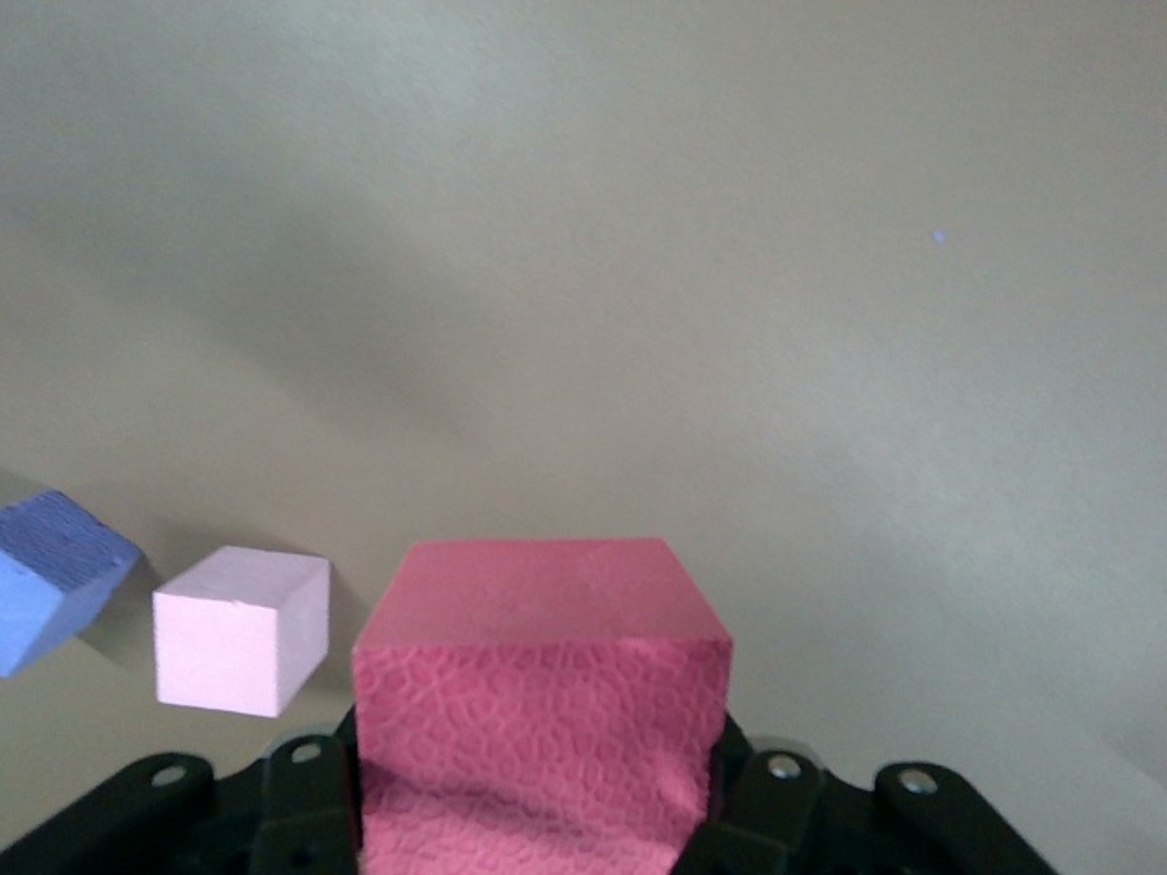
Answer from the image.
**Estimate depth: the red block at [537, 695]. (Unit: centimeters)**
Around 10.8 centimeters

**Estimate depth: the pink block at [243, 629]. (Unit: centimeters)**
Around 33.3 centimeters

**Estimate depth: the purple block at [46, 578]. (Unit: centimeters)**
Around 34.0 centimeters

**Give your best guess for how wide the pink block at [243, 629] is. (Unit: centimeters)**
Around 9.1 centimeters

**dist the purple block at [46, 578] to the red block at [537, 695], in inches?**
Around 13.6 inches

